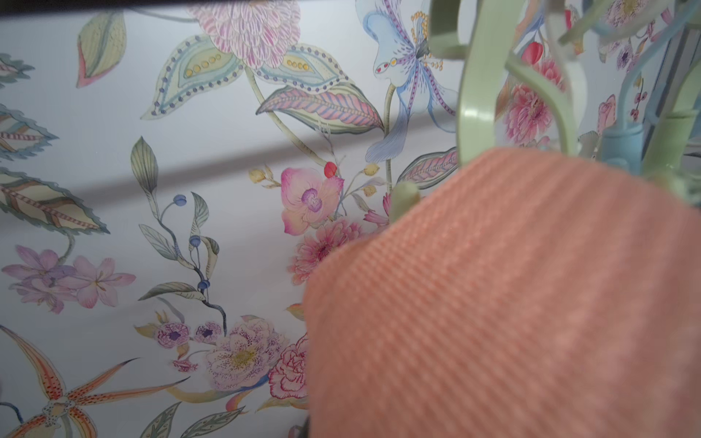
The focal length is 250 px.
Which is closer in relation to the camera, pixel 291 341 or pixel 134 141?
pixel 134 141

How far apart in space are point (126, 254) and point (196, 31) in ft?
0.733

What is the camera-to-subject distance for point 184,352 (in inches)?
12.68

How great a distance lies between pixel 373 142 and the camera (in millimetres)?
322

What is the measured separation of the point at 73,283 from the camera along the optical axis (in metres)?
0.253

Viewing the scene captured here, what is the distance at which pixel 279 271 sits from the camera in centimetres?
33.2

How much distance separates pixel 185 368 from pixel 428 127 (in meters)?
0.454

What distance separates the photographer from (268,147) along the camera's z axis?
27.9cm

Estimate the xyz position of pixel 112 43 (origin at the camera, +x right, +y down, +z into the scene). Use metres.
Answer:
(-0.200, -0.136, 0.209)

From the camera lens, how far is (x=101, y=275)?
260mm

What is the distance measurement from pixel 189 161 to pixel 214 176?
2.6 centimetres

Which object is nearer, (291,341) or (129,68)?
(129,68)

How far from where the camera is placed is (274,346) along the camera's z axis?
37.0 cm

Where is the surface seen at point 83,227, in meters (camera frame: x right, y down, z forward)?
(-0.260, 0.013, 0.242)

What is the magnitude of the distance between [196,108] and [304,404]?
457 mm

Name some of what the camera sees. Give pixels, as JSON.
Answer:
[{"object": "strap", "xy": [493, 303]}]

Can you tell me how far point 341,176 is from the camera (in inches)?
12.61

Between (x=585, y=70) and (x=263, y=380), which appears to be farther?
(x=585, y=70)
